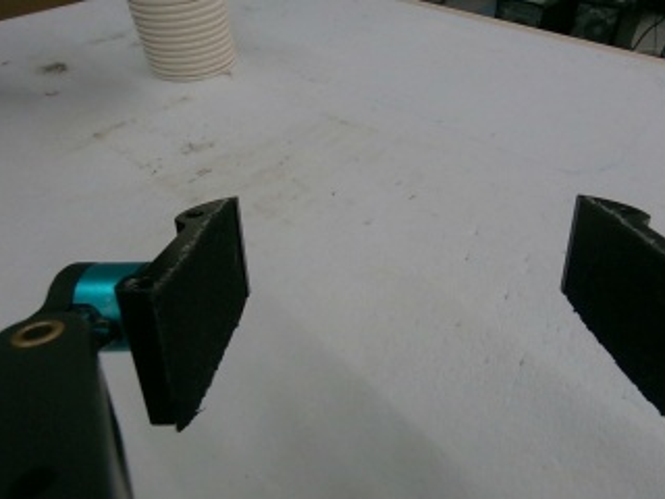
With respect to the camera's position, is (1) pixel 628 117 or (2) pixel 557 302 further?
(1) pixel 628 117

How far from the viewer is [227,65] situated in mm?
390

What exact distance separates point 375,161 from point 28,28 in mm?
442

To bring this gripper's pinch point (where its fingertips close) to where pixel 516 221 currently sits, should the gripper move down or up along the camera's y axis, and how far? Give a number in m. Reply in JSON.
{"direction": "up", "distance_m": 0.021}

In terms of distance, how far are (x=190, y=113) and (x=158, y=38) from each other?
0.246ft

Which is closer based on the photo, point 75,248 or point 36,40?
point 75,248

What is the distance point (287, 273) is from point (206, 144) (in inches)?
5.32

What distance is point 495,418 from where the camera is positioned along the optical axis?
156mm

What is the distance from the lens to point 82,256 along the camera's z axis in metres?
0.23

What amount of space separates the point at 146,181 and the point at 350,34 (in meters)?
0.27

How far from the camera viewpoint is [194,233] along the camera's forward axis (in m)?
0.09

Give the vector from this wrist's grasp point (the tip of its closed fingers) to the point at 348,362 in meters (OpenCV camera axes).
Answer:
(-0.012, 0.038, 0.067)

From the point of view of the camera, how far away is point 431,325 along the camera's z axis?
0.614 ft

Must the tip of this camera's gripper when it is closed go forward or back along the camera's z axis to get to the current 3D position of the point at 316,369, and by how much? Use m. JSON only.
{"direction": "forward", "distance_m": 0.066}

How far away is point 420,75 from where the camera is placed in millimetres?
361

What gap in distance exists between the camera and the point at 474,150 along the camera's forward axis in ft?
0.92

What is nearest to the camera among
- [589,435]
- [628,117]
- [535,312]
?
[589,435]

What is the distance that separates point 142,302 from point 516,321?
0.16 meters

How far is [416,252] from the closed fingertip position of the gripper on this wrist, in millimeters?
110

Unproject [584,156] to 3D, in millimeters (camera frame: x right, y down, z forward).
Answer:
(156, -57, 266)

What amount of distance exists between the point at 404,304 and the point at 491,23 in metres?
0.37

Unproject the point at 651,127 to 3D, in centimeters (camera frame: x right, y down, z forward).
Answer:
(21.5, -8.2, 28.6)

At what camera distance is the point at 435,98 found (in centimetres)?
33.0

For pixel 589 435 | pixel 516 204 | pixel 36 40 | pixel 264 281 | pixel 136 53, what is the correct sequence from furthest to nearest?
pixel 36 40, pixel 136 53, pixel 516 204, pixel 264 281, pixel 589 435

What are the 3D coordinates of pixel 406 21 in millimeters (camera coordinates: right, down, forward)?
(76, -233, 456)

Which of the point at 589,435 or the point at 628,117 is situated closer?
the point at 589,435

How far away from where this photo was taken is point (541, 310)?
18.7 centimetres
